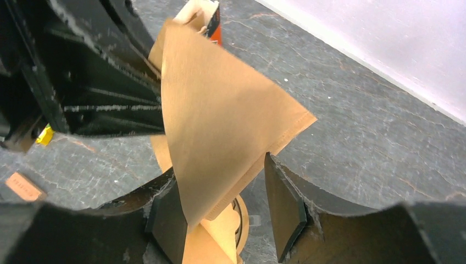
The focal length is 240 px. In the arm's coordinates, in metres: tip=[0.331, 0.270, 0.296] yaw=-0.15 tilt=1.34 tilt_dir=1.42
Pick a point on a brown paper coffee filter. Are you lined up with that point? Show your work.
Brown paper coffee filter: at (235, 118)
Spot straight below the gripper: (229, 159)
Offset right in the image ≈ 0.004 m
Offset up in the image ≈ 0.013 m
Image right, in the arm's axes = (cos(yaw), sin(yaw)) = (cos(-0.15), sin(-0.15)) = (0.989, -0.149)
Image up, in the arm's axes = (-sin(yaw), cos(yaw)) = (0.149, 0.989)
Move = offset right × image right + offset up × image up = 0.004 × (0.989, -0.149) + 0.013 × (0.149, 0.989) = (0.006, 0.012) m
Goal = tip + move = (0.331, 0.270) + (0.006, 0.012) = (0.337, 0.282) m
Distance to move = √(0.006² + 0.012²) = 0.013 m
Lined up (within 0.02 m)? 0.013 < 0.02, so yes
